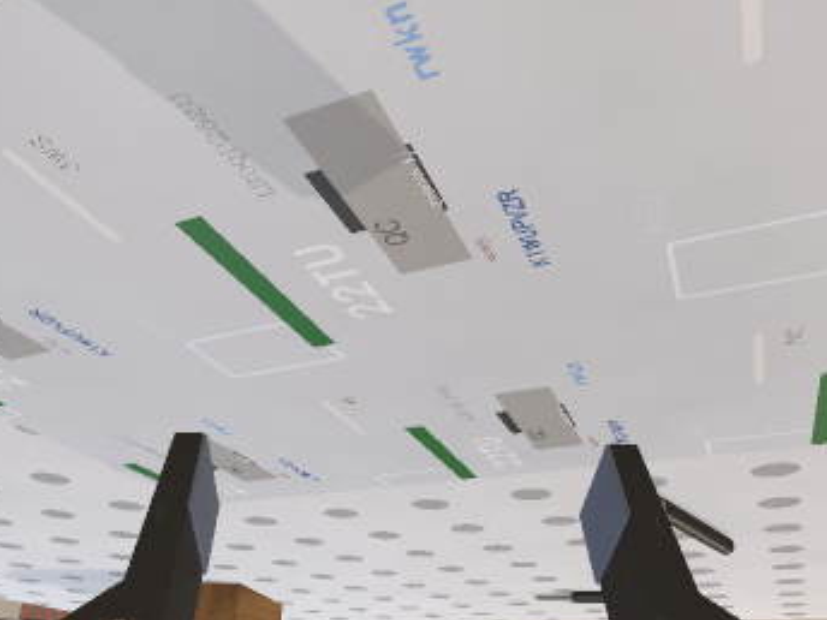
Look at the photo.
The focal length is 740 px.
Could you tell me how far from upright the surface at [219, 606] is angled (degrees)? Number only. 0
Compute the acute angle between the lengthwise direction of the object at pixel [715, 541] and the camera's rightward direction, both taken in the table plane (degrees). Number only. 52
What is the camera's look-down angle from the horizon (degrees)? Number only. 30
